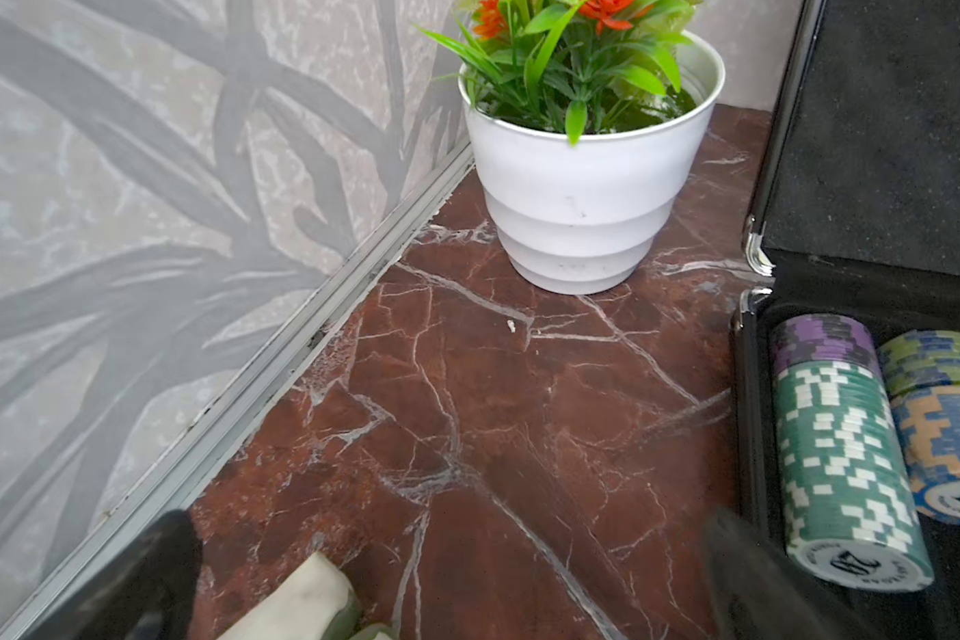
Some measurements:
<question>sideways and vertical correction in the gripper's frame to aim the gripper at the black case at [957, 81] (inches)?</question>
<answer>right 8.1in, up 2.7in</answer>
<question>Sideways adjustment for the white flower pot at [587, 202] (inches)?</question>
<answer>right 2.1in</answer>
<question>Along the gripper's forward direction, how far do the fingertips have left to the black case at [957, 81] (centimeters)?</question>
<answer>14.5cm</answer>
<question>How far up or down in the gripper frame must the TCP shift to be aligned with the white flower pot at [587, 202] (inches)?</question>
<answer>up 0.8in</answer>
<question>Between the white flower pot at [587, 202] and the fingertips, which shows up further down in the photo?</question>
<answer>the fingertips</answer>
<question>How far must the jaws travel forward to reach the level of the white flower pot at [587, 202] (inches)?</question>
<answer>5.6in</answer>
